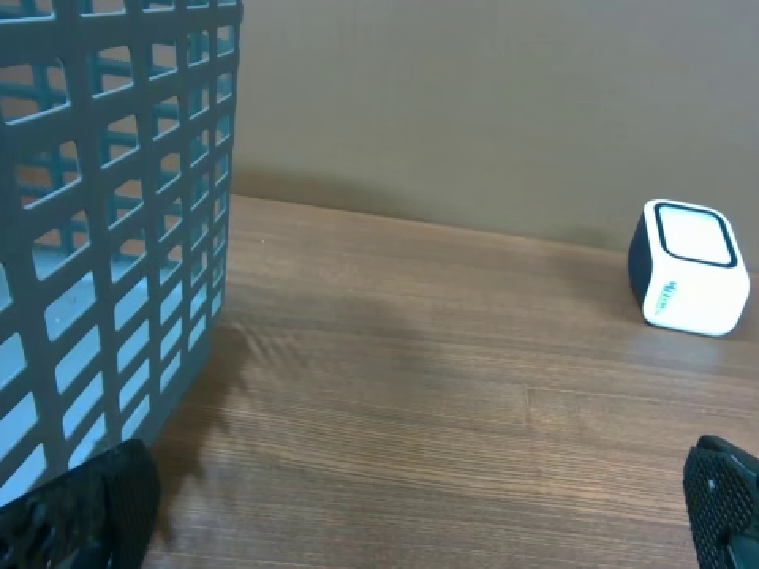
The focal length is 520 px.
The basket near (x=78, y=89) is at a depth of 0.147 m.
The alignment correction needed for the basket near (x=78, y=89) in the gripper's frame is 0.100 m to the left and 0.058 m up.
